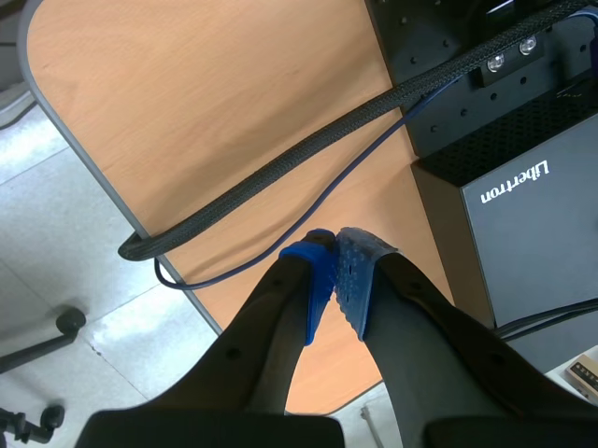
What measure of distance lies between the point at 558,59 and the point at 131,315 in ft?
3.854

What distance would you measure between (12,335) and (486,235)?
132.0 cm

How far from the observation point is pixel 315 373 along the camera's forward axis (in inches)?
15.92

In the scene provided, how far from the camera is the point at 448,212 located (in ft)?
1.000

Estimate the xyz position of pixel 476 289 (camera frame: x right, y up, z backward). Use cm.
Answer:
(15.5, -5.3, -32.7)

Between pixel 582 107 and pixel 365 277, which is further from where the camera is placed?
pixel 582 107

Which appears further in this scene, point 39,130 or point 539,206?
point 39,130

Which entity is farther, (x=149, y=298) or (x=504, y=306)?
(x=149, y=298)

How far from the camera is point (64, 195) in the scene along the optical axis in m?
0.968

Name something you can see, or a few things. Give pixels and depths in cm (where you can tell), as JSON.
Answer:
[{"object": "black box", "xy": [533, 234], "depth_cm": 29.6}, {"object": "thin blue wire", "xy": [354, 163]}, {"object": "braided black cable", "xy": [308, 155]}]

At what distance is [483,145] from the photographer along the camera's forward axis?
30.0cm

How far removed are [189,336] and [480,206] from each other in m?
1.114

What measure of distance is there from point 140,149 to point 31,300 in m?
1.053

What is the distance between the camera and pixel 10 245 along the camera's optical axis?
0.984 meters

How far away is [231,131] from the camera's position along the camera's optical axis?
0.944 feet

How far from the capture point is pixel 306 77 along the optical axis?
0.286m

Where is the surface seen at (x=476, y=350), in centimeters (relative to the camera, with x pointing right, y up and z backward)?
(3.3, -2.3, -6.9)

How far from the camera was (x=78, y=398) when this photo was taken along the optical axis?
47.18 inches
